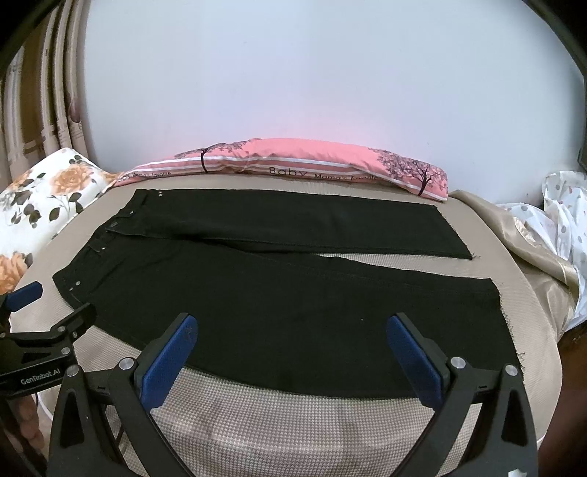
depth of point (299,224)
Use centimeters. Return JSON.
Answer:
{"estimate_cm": 38.9}
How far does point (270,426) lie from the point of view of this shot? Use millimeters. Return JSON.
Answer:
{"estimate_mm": 155}
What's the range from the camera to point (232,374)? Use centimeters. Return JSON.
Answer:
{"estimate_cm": 19.5}
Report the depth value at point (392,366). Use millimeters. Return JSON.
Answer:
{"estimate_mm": 197}
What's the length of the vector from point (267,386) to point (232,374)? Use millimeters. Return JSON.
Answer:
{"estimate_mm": 37}
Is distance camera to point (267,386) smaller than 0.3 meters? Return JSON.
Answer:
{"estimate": true}
